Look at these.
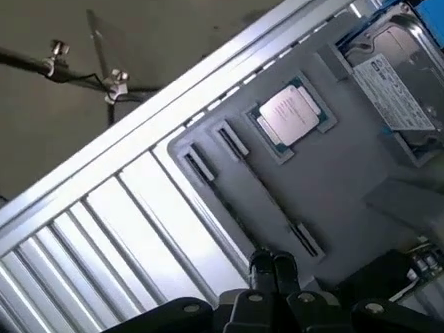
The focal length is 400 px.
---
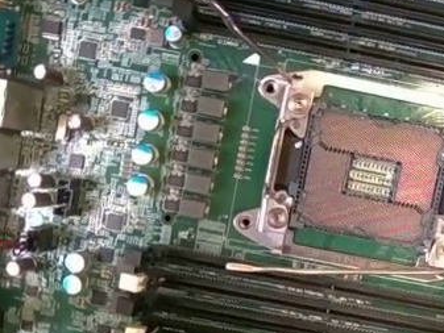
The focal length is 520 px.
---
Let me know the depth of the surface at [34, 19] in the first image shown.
122.1 centimetres
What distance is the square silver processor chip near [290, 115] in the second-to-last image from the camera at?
33.2 centimetres
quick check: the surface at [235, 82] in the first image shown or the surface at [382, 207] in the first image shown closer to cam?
the surface at [382, 207] in the first image shown
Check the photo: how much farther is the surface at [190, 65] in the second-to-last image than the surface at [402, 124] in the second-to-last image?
93.1 centimetres
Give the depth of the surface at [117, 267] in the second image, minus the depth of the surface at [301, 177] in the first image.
-12.9 centimetres
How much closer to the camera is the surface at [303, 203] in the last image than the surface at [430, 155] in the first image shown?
9.7 centimetres
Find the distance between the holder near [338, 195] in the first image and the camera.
34.7 centimetres
